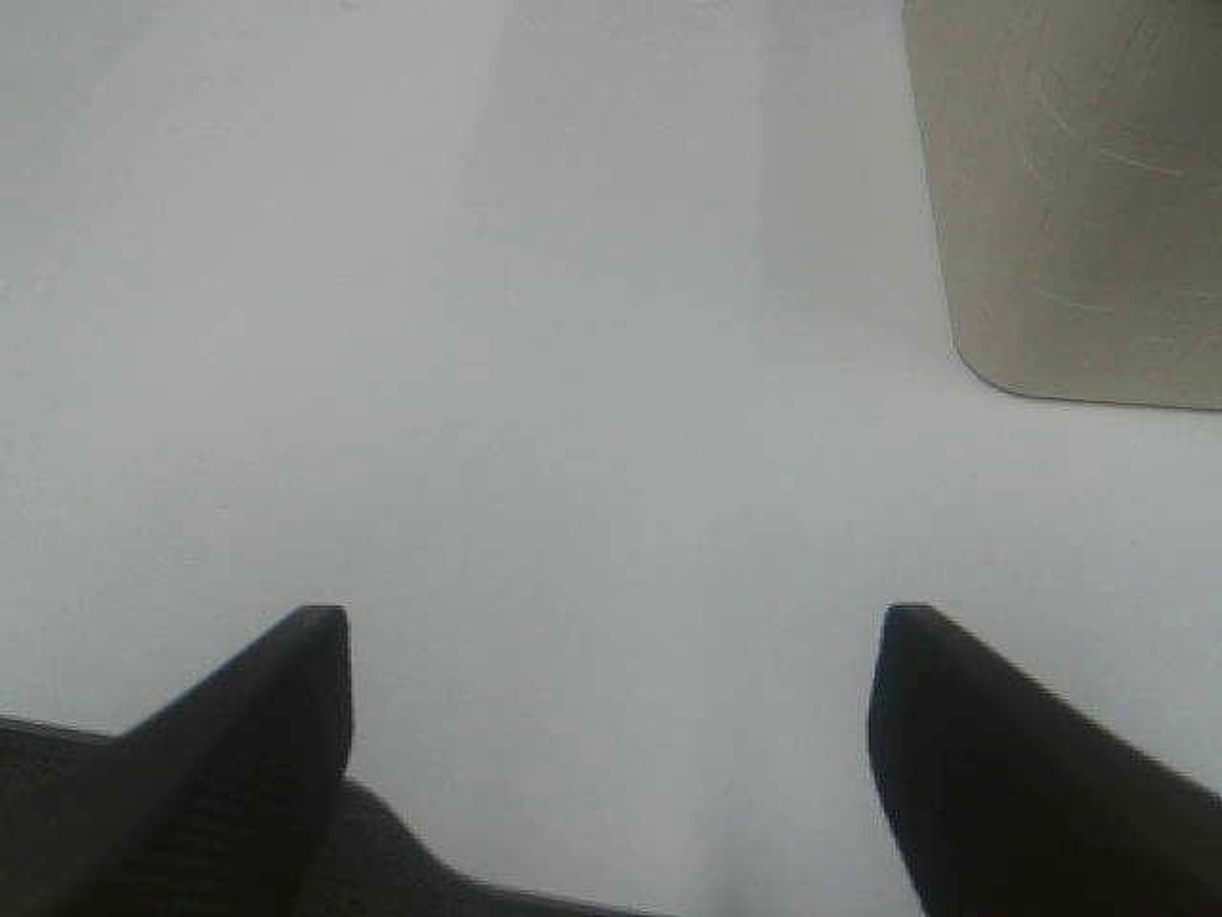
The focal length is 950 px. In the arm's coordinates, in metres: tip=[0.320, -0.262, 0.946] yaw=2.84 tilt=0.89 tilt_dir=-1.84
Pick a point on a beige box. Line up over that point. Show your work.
Beige box: pixel (1070, 193)
Going straight down, the gripper lands at: (621, 863)
Gap right in the picture ≈ 0.158 m
Gap up in the picture ≈ 0.200 m
Picture right, in the arm's axes = (cos(yaw), sin(yaw)) = (cos(2.84), sin(2.84)) = (-0.955, 0.297)
Picture up, in the arm's axes = (-sin(yaw), cos(yaw)) = (-0.297, -0.955)
Move = gap right × picture right + gap up × picture up = 0.158 × (-0.955, 0.297) + 0.200 × (-0.297, -0.955) = (-0.210, -0.144) m
Goal = tip + move = (0.320, -0.262) + (-0.210, -0.144) = (0.110, -0.406) m
Length of the move = √((-0.210)² + (-0.144)²) = 0.255 m
Lined up already (within 0.02 m)? 0.255 ≥ 0.02, so no
